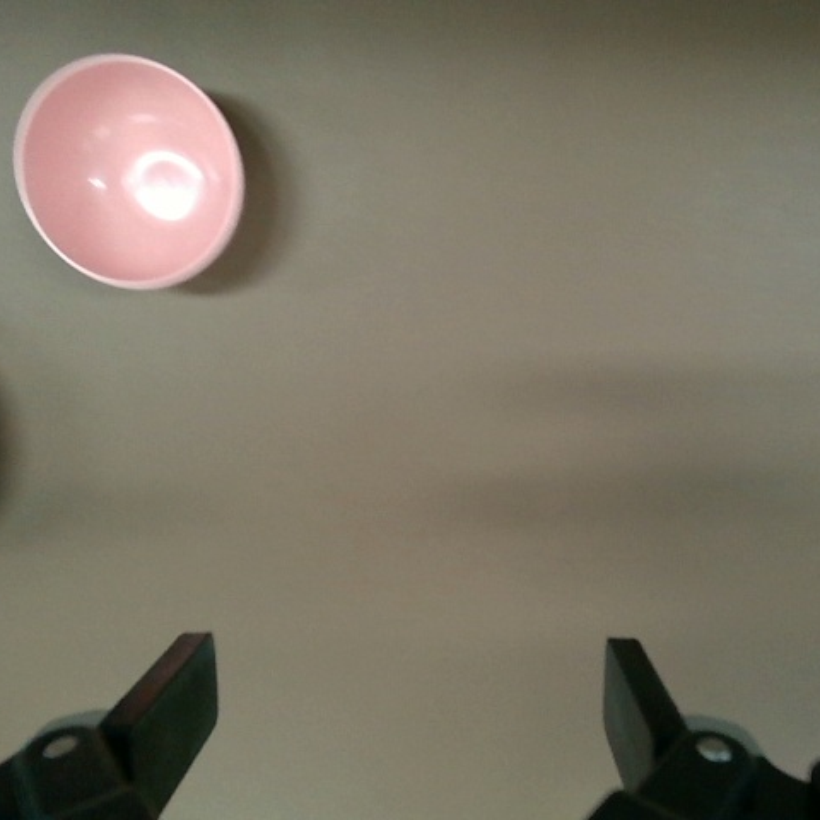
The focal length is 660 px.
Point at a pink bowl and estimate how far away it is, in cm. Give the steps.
Pixel: (127, 163)
Endpoints: (52, 247), (204, 95)
Size in the image = √((204 − 52)² + (247 − 95)²) = 215 px
True size ≈ 13.7 cm
Distance from the camera = focal length × true size / size in the image = 660 × 13.7 / 215 = 42.1 cm
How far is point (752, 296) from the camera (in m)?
0.480
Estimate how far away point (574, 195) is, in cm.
46.2
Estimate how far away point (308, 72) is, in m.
0.443
